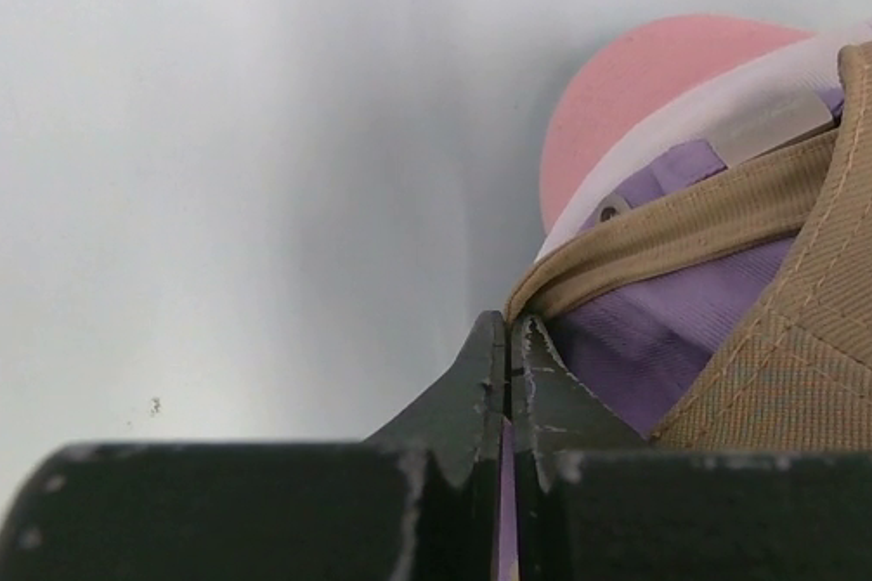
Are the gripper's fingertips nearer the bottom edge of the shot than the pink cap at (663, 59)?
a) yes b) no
a) yes
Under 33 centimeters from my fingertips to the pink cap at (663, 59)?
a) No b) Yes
b) Yes
